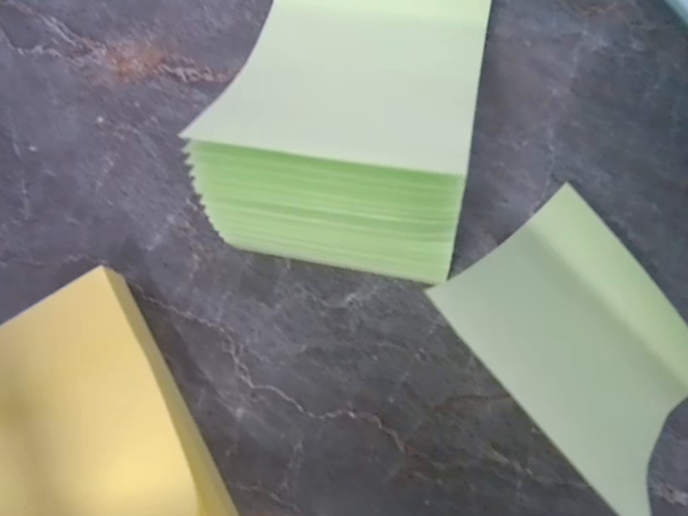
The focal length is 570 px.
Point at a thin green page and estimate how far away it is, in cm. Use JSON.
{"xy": [560, 313], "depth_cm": 13.1}
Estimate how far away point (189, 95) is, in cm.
14.4
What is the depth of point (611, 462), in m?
0.127
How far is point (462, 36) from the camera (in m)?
0.130
